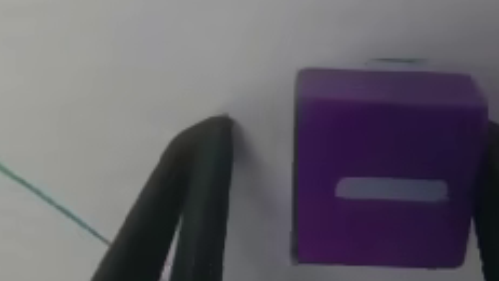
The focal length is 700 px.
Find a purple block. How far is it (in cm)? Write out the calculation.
Location: (392, 126)
Edge pixels: (294, 165), (475, 171)
Apparent size = sqrt((475 - 294)^2 + (171 - 165)^2) = 181 px
Physical size ≈ 3.3 cm
Depth = focal length * physical size / apparent size = 700 * 3.3 / 181 = 12.8 cm
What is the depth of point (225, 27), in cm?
11.7
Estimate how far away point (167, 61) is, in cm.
11.9
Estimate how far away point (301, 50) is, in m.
0.118
